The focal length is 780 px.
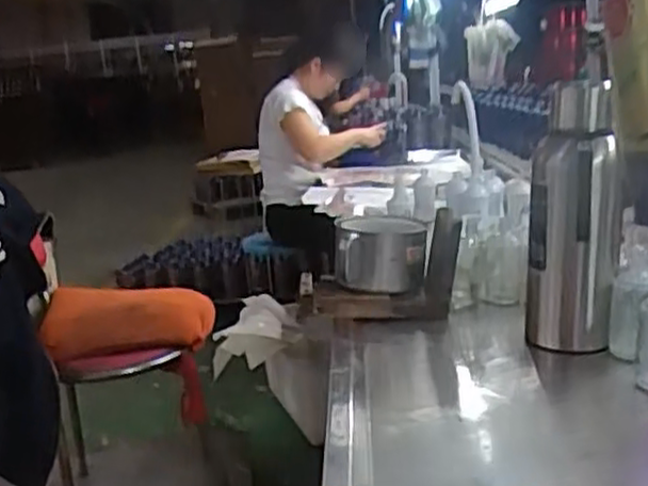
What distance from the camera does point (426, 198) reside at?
5.856 ft

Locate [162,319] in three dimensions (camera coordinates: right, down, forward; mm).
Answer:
(-353, 166, 1690)

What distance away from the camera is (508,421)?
0.867m

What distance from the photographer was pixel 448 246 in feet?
3.745

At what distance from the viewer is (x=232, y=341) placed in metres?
2.182

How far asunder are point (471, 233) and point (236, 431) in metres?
1.238

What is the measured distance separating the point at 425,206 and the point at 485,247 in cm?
57.2

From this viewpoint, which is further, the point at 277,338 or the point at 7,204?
the point at 277,338

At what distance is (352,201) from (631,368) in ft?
4.355

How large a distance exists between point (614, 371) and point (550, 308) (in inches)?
4.46

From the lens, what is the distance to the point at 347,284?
3.634 ft

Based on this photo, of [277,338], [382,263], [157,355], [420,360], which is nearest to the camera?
[420,360]

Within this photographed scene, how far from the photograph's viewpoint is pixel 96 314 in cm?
168.2

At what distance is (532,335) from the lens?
1.011 m

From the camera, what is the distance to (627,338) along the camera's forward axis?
3.171 ft

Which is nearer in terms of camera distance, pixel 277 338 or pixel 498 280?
pixel 498 280

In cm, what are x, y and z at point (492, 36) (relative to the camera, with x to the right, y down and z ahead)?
(45.4, -55.4, 214.5)

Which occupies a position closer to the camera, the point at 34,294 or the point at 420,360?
the point at 420,360

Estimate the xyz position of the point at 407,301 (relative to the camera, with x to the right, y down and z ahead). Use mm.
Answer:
(118, 82, 1106)

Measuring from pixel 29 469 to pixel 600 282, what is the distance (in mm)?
1148

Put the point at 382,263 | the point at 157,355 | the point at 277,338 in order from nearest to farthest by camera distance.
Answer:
the point at 382,263 → the point at 157,355 → the point at 277,338

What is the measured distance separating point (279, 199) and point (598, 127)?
1.994 m

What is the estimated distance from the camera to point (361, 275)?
1.152m
